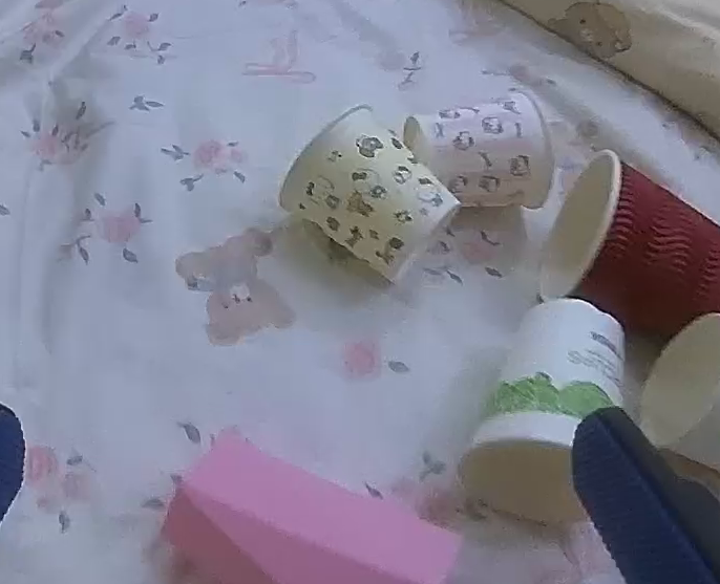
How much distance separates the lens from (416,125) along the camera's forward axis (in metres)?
0.341

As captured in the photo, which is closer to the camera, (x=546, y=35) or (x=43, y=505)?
(x=43, y=505)

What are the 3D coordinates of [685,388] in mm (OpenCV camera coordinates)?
(158, 49, 283)

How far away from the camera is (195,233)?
329mm

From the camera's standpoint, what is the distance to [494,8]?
496 millimetres

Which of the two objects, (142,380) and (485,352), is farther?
(485,352)

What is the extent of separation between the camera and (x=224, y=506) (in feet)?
0.686

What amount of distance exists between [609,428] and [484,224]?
0.911ft

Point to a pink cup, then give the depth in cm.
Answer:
(309, 560), 20.0 cm

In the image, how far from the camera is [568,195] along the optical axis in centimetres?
36.2

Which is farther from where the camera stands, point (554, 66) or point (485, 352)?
point (554, 66)

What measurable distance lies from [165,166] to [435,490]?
226 millimetres

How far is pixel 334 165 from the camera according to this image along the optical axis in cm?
30.0

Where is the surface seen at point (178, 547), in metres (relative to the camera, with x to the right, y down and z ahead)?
(-0.064, 0.096, 0.219)

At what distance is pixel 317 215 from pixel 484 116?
0.108 meters

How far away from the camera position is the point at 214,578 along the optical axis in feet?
0.766

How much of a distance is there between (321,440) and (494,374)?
0.093 m

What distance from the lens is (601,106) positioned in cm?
43.6
